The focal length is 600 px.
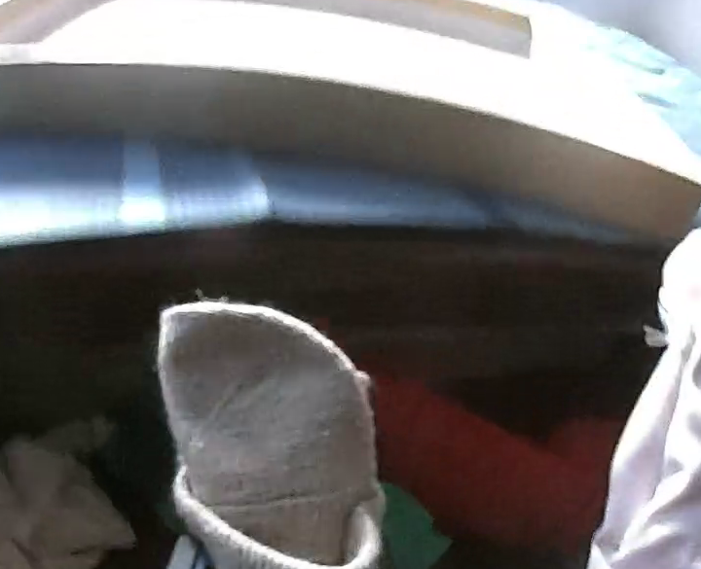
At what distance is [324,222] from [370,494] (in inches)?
3.21

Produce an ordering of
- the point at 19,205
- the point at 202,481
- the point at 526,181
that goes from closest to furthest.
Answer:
the point at 202,481 → the point at 19,205 → the point at 526,181

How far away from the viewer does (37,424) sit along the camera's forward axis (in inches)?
9.42

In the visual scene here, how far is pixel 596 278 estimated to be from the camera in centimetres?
20.7

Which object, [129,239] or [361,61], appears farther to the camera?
[361,61]

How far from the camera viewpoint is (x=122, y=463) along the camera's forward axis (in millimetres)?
241

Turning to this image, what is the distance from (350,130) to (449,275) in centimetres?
5.6

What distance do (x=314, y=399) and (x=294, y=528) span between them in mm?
24

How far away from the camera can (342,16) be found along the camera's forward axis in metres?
0.378

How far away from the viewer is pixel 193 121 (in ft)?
0.608

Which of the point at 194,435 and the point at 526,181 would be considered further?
the point at 526,181

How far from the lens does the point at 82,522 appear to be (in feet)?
0.636

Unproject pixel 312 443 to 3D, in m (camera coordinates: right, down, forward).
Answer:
(-0.007, 0.027, 0.101)

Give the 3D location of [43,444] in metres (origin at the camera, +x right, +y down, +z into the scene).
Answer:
(-0.133, 0.065, 0.227)

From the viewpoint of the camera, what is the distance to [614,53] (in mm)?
571

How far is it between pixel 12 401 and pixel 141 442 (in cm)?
6.4

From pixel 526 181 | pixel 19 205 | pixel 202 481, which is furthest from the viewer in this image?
pixel 526 181

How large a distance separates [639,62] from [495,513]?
21.76 inches

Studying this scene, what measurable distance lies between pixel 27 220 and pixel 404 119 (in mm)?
116

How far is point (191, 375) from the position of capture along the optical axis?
0.101m

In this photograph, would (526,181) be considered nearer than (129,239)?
No

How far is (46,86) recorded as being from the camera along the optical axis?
0.172 metres

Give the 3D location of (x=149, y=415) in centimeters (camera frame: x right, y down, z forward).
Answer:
(-9.1, 5.8, 25.3)
